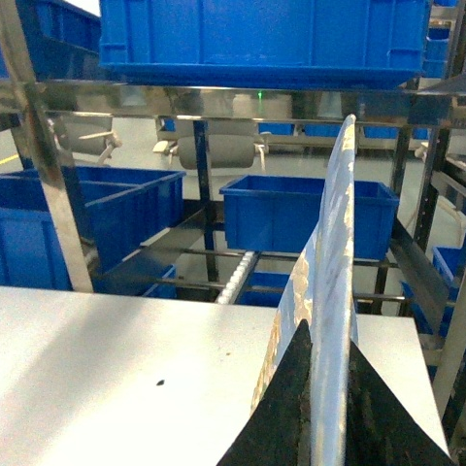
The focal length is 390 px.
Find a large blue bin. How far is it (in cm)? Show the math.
Position in the image: (328, 44)
Endpoints: (101, 44), (422, 44)
Apparent size = 422 - 101 = 321 px
Physical size ≈ 39.2 cm
Depth = focal length × physical size / apparent size = 390 × 39.2 / 321 = 47.6 cm
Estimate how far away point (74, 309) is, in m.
0.628
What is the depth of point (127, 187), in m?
1.026
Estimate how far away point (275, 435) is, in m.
0.062
